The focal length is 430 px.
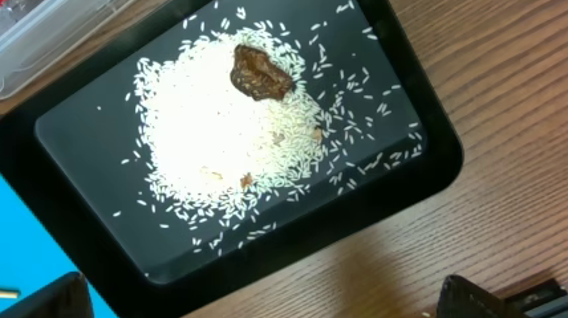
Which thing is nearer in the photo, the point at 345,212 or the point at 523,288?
the point at 345,212

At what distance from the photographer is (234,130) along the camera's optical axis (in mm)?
306

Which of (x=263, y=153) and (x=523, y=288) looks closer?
(x=263, y=153)

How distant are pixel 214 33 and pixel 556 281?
32.1 cm

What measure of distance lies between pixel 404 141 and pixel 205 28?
0.16 metres

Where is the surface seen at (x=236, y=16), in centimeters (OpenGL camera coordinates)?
(-3.1, 9.4, -28.0)

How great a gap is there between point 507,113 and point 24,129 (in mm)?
342

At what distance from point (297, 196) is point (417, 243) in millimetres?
100

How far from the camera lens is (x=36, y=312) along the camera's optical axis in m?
0.07

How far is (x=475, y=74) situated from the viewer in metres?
0.29

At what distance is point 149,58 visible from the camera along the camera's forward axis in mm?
291

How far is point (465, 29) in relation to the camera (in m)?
0.28

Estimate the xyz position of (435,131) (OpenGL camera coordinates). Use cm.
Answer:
(10.3, 1.9, -29.9)

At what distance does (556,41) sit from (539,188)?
10.5cm

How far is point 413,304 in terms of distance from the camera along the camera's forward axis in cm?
35.9

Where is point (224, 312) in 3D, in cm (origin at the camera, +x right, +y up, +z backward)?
(-5.0, -12.9, -36.7)

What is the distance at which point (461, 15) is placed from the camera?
280 mm

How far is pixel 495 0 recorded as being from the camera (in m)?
0.28

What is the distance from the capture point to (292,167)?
0.32m

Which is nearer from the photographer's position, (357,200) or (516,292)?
(357,200)

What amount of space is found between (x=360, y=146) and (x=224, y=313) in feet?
0.60
